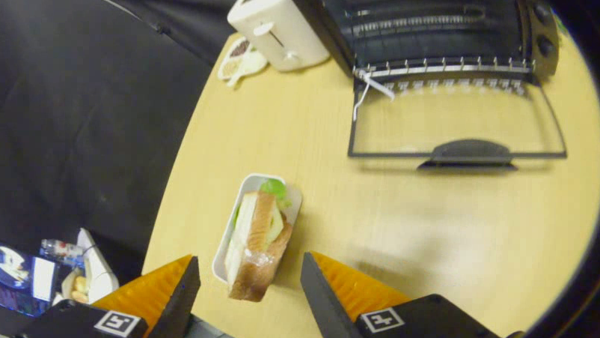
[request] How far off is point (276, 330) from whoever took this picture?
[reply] about 27.1cm
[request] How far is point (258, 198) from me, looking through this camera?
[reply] about 24.5cm
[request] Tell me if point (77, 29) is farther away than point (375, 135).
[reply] yes
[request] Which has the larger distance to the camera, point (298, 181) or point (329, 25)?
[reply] point (298, 181)
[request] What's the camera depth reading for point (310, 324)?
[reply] about 25.8cm
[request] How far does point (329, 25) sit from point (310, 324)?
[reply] about 44.2cm
